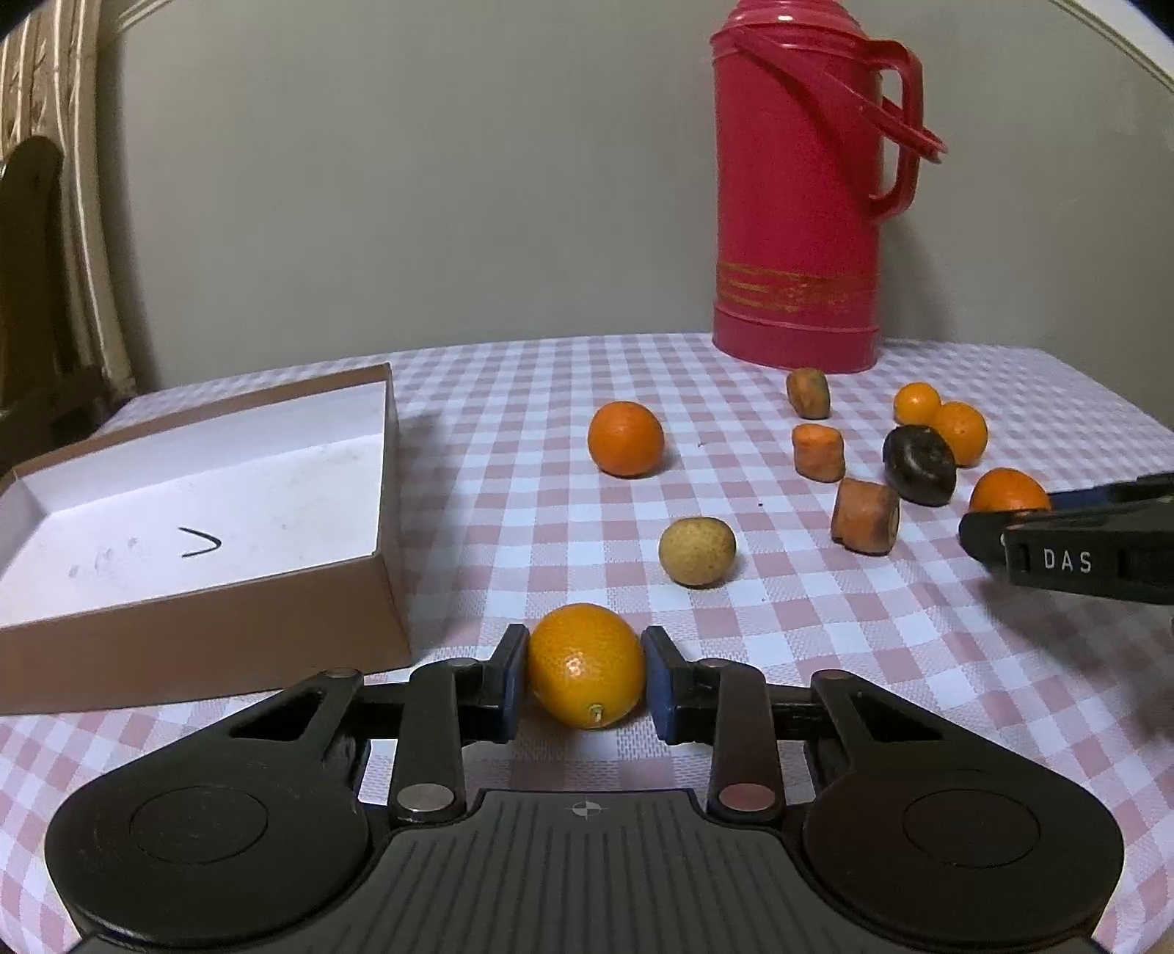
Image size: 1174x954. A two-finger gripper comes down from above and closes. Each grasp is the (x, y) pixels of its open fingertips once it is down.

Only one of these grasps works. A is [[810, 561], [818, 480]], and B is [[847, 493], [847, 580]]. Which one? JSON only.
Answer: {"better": "B", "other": "slips"}

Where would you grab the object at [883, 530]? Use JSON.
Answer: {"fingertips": [[811, 491], [890, 588]]}

